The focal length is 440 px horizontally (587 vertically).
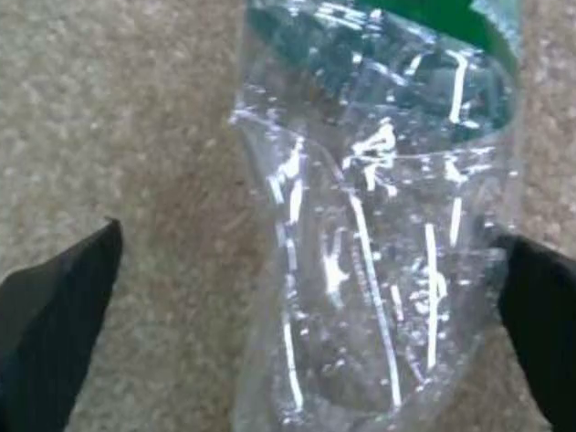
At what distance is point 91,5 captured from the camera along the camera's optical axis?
151 mm

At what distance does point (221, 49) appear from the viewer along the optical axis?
14.2 cm

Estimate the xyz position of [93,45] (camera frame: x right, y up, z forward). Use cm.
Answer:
(-6.5, 4.3, 14.7)

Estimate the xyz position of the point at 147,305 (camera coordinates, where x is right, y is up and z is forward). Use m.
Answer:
(-0.041, -0.020, 0.127)

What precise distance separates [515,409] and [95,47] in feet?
0.489

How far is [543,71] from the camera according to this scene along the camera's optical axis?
5.23 inches

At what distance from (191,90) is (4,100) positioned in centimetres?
6.5

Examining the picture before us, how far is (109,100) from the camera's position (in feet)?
0.467

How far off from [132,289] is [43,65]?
6.8cm

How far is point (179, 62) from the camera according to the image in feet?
0.470

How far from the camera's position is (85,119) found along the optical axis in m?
0.142

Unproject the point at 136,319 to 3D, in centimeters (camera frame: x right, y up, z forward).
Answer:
(-4.4, -2.3, 12.6)

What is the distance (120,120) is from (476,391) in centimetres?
12.0

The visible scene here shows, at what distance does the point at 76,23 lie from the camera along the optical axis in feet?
0.492

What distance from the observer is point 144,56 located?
145 mm

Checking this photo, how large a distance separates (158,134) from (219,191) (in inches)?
0.98

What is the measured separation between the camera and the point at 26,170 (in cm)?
13.9

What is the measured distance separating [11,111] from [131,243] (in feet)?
0.188
